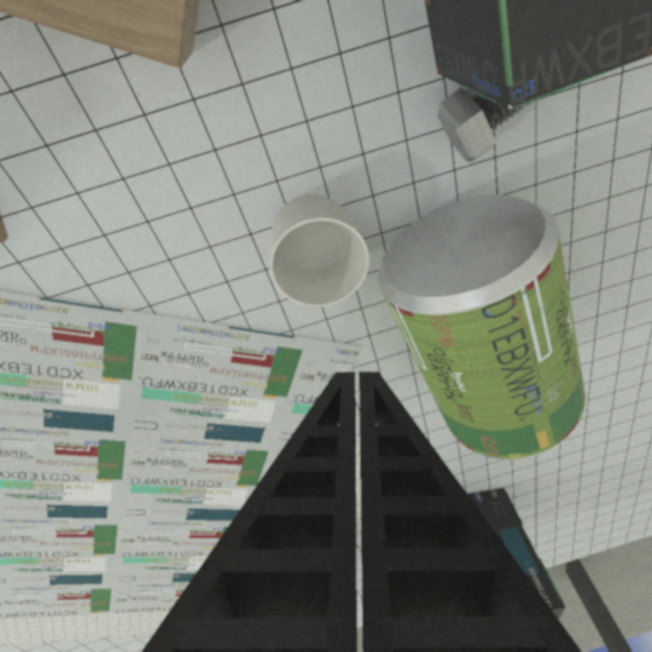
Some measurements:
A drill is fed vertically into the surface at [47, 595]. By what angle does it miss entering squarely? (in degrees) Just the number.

0

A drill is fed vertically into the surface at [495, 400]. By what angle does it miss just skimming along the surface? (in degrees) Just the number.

69

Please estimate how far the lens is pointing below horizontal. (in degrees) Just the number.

53

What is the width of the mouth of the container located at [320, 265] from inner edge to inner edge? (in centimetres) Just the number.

4

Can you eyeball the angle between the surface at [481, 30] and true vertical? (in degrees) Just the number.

0

